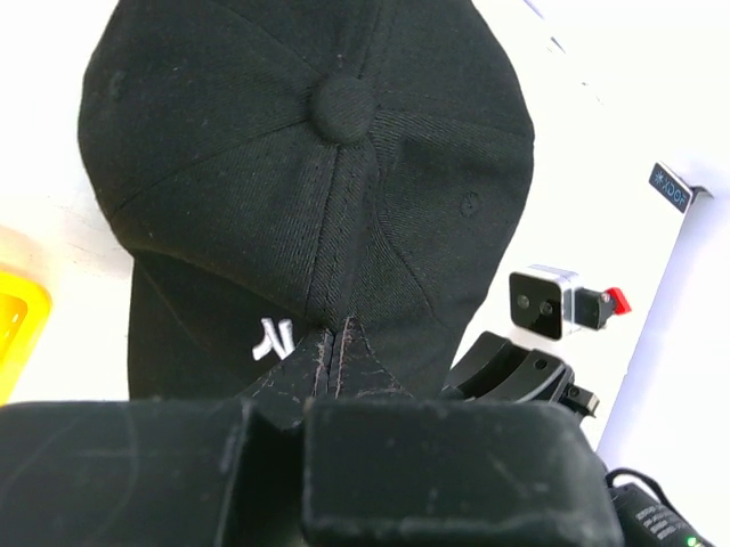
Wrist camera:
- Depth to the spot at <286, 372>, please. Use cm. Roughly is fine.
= 10
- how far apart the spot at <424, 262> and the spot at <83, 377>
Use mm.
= 329
